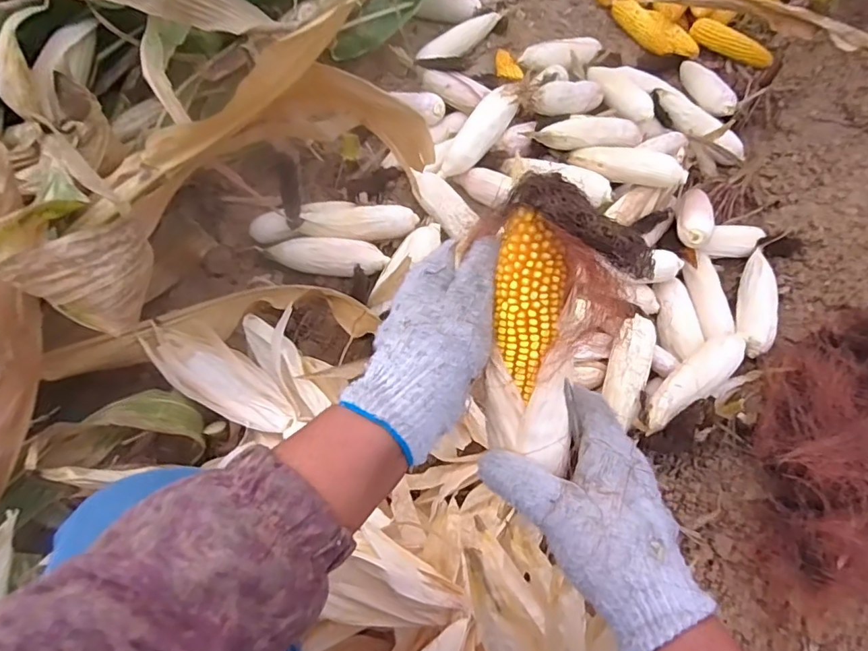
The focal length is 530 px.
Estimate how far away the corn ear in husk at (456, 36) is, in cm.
112.7
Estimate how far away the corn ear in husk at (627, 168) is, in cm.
91.2
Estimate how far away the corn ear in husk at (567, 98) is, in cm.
99.3
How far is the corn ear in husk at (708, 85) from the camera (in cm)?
110.4
